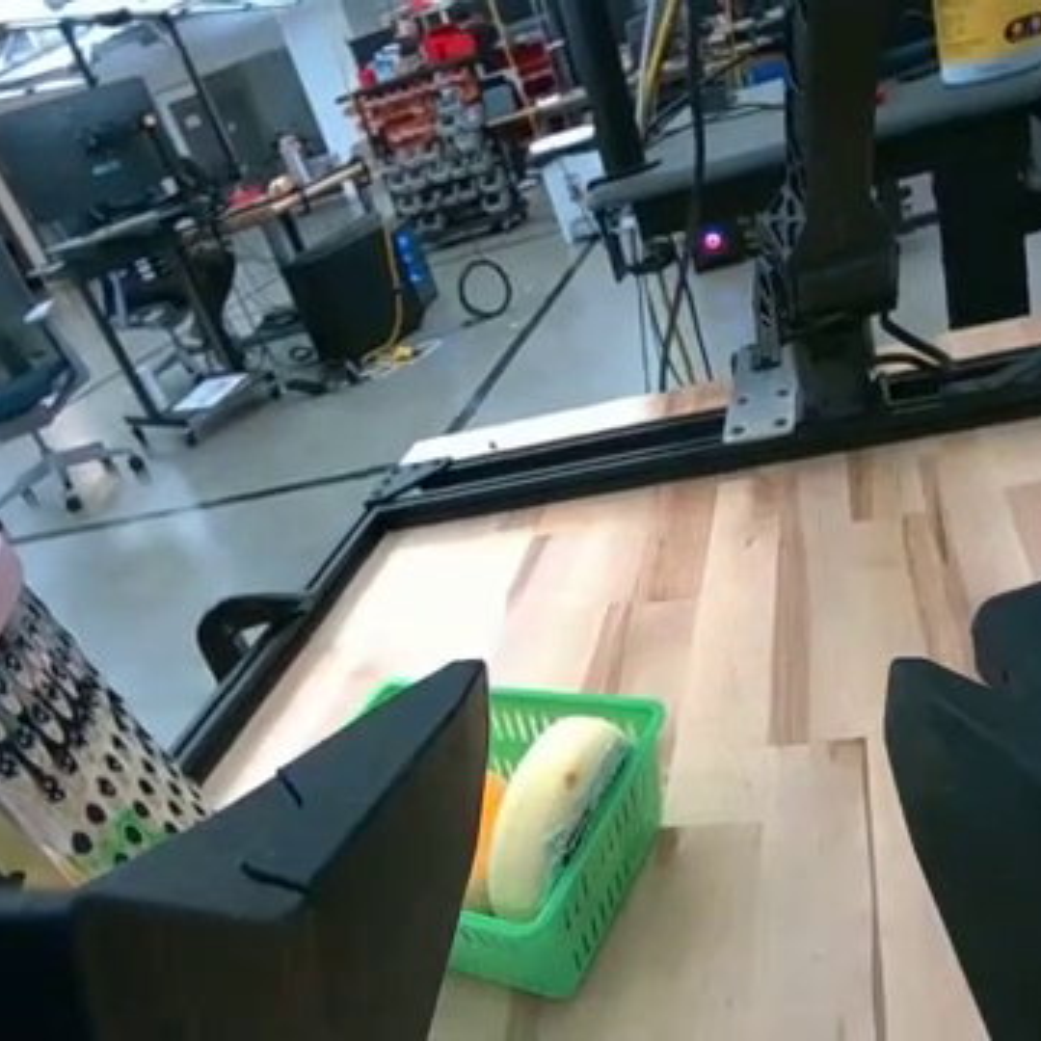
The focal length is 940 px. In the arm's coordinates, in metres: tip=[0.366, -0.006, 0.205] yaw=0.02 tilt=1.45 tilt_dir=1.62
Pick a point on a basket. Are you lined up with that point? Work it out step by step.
Basket: pixel (530, 955)
Where the gripper would land, going straight down: below the image
Offset right in the image ~ -0.092 m
Offset up in the image ~ 0.128 m
Image right, in the arm's axes = (cos(yaw), sin(yaw)) = (cos(0.02), sin(0.02)) = (1.000, 0.020)
Image up, in the arm's axes = (-sin(yaw), cos(yaw)) = (-0.020, 1.000)
Move = offset right * image right + offset up * image up = -0.092 * (1.000, 0.020) + 0.128 * (-0.020, 1.000) = (-0.095, 0.126) m
New position = tip + move = (0.366, -0.006) + (-0.095, 0.126) = (0.271, 0.120) m
Length of the move = sqrt((-0.095)**2 + 0.126**2) = 0.158 m
Lined up (within 0.02 m)? 0.158 >= 0.02, so no
